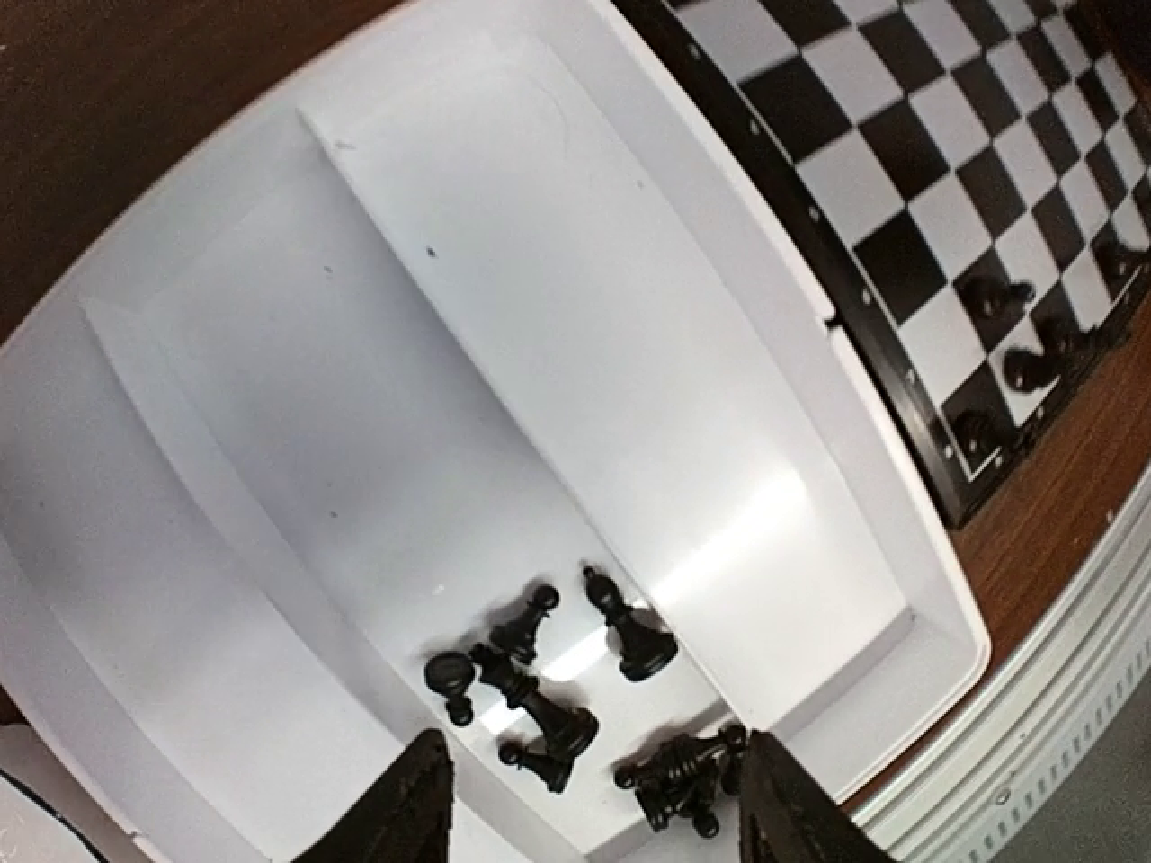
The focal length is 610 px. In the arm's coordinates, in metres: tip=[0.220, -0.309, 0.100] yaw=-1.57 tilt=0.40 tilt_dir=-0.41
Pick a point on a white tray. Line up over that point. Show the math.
White tray: pixel (542, 324)
Going straight down, the gripper lands at: (550, 609)
Gap right in the image ≈ -0.002 m
Gap up in the image ≈ 0.084 m
Image right, in the arm's axes = (cos(yaw), sin(yaw)) = (cos(-1.57), sin(-1.57)) = (0.001, -1.000)
Image up, in the arm's axes = (-sin(yaw), cos(yaw)) = (1.000, 0.001)
Move = gap right · image right + gap up · image up = -0.002 · (0.001, -1.000) + 0.084 · (1.000, 0.001) = (0.084, 0.002) m
Goal = tip + move = (0.220, -0.309) + (0.084, 0.002) = (0.304, -0.307) m
Length of the move = √(0.084² + 0.002²) = 0.084 m
Lined up before the move (within 0.02 m)? 0.084 ≥ 0.02, so no
